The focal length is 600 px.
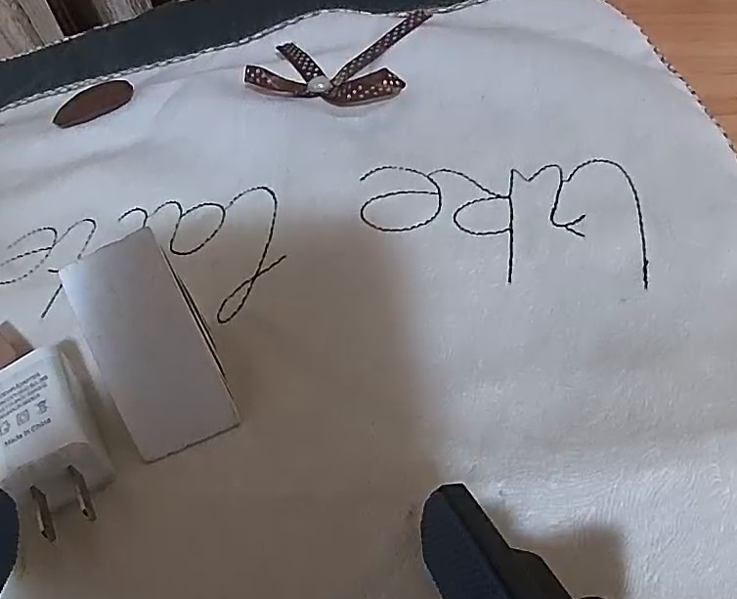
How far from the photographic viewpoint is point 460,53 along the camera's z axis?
25.5 centimetres

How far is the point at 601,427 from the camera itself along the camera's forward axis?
0.446 feet

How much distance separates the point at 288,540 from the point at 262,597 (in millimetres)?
15

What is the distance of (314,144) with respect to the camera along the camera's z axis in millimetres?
229

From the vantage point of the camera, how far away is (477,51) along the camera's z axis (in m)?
0.254

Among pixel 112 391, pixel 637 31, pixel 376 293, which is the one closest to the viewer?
pixel 112 391

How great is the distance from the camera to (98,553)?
0.131 meters

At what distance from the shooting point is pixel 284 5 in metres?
0.330

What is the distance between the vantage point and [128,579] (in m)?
0.126

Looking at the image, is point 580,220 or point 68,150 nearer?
point 580,220

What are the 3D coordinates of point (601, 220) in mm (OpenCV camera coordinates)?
(75, -25, 181)

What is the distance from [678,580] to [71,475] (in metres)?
0.149

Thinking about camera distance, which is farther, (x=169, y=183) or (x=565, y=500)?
(x=169, y=183)

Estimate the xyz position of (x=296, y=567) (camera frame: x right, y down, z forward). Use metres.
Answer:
(-0.014, 0.060, 0.125)

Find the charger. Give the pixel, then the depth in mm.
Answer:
(39, 422), 137 mm

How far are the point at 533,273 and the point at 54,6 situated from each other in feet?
1.950

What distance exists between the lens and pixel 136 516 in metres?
0.138

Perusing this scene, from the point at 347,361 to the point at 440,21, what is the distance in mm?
197
